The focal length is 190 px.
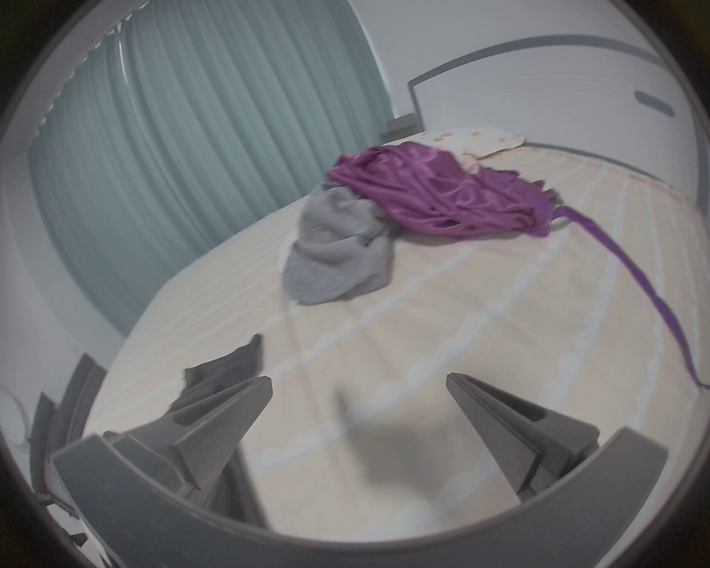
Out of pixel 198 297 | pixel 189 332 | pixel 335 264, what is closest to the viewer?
pixel 335 264

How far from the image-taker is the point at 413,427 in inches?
4.06

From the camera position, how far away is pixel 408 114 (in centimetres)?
99.1

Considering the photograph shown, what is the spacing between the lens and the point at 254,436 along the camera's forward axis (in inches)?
4.93

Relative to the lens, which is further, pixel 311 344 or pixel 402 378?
pixel 311 344

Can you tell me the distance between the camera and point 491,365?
4.39 inches

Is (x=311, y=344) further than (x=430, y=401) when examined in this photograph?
Yes

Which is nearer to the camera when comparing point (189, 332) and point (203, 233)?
point (189, 332)

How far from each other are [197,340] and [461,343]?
1.258 feet

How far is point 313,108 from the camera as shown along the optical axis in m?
0.991

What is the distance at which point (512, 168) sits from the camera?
368mm

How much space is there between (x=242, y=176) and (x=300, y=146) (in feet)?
1.446

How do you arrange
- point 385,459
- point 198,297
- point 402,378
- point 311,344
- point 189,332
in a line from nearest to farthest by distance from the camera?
point 385,459
point 402,378
point 311,344
point 189,332
point 198,297

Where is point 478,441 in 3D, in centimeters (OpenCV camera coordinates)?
(7.4, 9.4, 8.1)

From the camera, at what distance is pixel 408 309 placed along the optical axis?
17.8cm

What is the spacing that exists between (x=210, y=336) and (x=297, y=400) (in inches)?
8.80

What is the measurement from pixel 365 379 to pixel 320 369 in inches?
1.70

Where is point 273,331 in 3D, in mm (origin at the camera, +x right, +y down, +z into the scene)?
(-100, 57, 221)

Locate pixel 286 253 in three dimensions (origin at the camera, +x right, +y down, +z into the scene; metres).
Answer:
(-0.114, -0.051, 0.310)

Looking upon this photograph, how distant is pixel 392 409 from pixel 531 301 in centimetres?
14.7

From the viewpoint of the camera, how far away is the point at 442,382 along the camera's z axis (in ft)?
0.388

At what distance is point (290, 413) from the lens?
136 mm

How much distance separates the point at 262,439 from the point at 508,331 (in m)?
0.218
